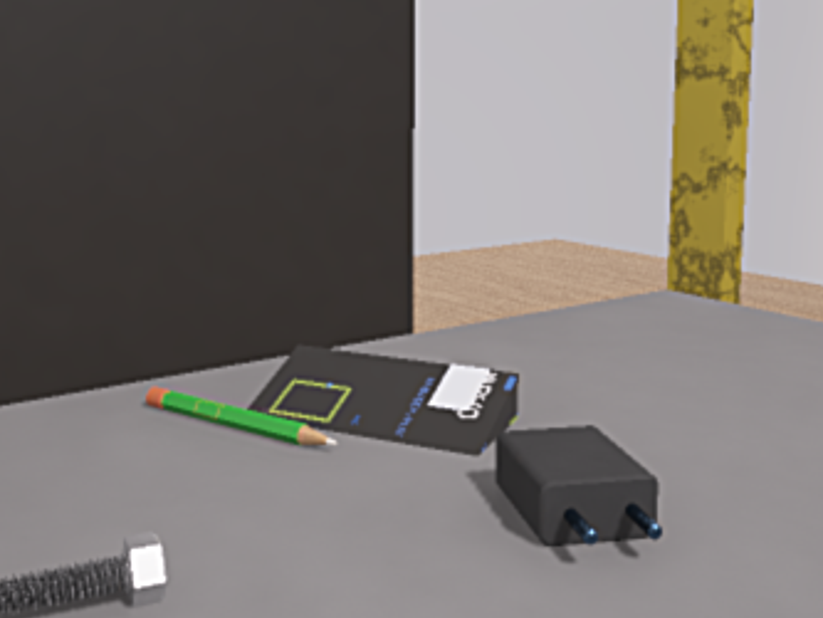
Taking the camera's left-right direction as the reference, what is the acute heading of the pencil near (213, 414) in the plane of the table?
33 degrees

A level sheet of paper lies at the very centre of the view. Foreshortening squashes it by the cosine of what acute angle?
77 degrees

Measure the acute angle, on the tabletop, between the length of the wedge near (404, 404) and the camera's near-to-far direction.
66 degrees

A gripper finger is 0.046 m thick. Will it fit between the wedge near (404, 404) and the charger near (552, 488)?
no

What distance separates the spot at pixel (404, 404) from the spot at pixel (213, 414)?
0.076 m

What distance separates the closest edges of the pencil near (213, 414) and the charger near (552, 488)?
0.063 m

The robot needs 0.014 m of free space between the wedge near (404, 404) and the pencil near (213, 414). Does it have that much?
no

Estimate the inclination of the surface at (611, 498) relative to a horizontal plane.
89 degrees

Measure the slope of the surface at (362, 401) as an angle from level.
22 degrees

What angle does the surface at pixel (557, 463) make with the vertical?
90 degrees

